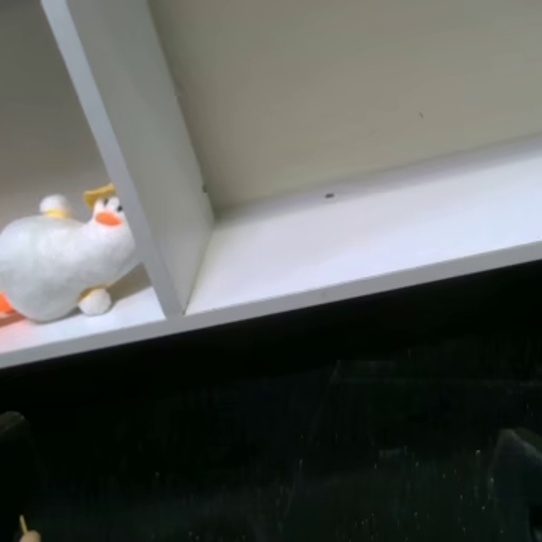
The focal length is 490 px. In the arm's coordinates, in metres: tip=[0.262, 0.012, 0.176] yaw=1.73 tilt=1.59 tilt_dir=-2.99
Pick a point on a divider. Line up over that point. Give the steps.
Divider: pixel (143, 166)
Going straight down, the gripper lands: below the image
Error right in the image ≈ -0.083 m
Error up in the image ≈ 0.230 m
Image right, in the arm's axes = (cos(yaw), sin(yaw)) = (cos(1.73), sin(1.73)) = (-0.159, 0.987)
Image up, in the arm's axes = (-sin(yaw), cos(yaw)) = (-0.987, -0.159)
Move = error right × image right + error up × image up = -0.083 × (-0.159, 0.987) + 0.230 × (-0.987, -0.159) = (-0.214, -0.118) m
New position = tip + move = (0.262, 0.012) + (-0.214, -0.118) = (0.048, -0.106) m
Length of the move = √((-0.214)² + (-0.118)²) = 0.244 m
Lined up to begin with (within 0.02 m)? 0.244 ≥ 0.02, so no
